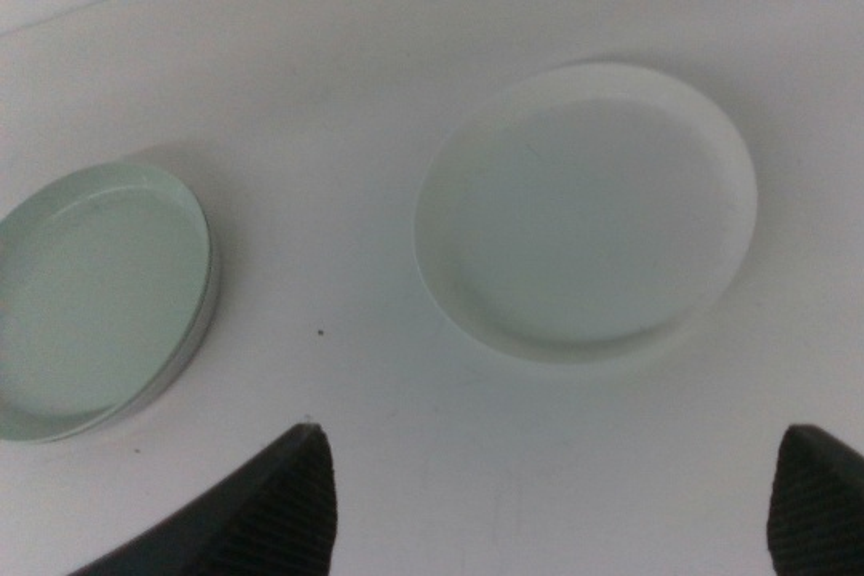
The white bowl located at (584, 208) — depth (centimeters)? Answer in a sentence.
Seen from the camera, the white bowl located at (584, 208) lies at a depth of 40.5 centimeters.

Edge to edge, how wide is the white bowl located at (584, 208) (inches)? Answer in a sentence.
The true width of the white bowl located at (584, 208) is 7.2 inches.

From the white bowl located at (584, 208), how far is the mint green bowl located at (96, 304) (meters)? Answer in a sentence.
From the white bowl located at (584, 208) to the mint green bowl located at (96, 304) it is 0.312 meters.

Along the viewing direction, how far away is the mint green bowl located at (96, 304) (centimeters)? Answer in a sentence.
The estimated depth of the mint green bowl located at (96, 304) from the camera is 45.9 centimeters.

